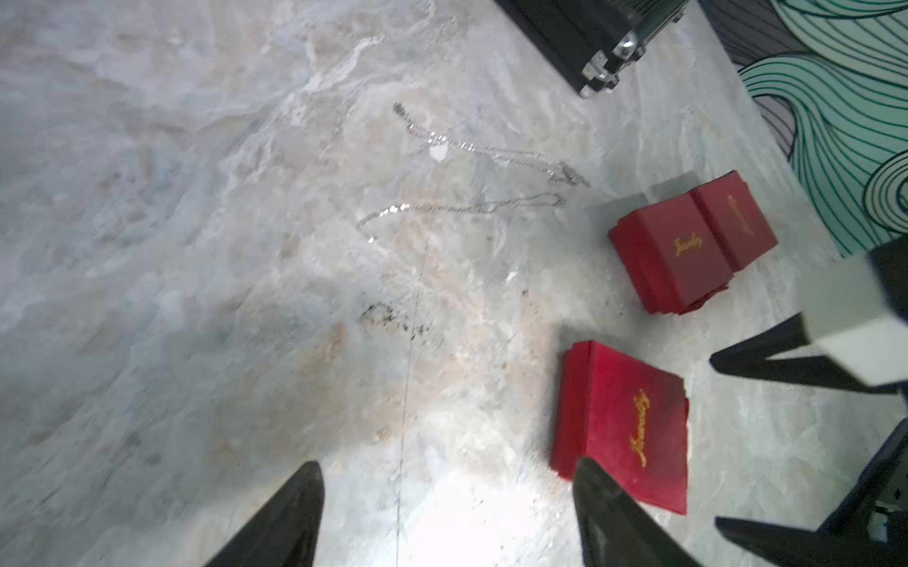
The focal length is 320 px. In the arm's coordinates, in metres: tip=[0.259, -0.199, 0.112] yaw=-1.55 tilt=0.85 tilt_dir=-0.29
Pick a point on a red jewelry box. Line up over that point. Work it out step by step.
Red jewelry box: pixel (663, 241)
Where the gripper would land: (390, 437)
Offset right in the picture ≈ 0.217 m
Offset up in the picture ≈ 0.139 m
Picture right, in the arm's axes = (cos(yaw), sin(yaw)) = (cos(-1.55), sin(-1.55)) = (0.021, -1.000)
Picture up, in the arm's axes = (-sin(yaw), cos(yaw)) = (1.000, 0.021)
Move = offset right * picture right + offset up * picture up = 0.217 * (0.021, -1.000) + 0.139 * (1.000, 0.021) = (0.144, -0.214) m
Goal = tip + move = (0.259, -0.199) + (0.144, -0.214) = (0.403, -0.413) m
Length of the move = sqrt(0.144^2 + (-0.214)^2) = 0.258 m
Lined up to begin with (within 0.02 m)? 0.258 >= 0.02, so no
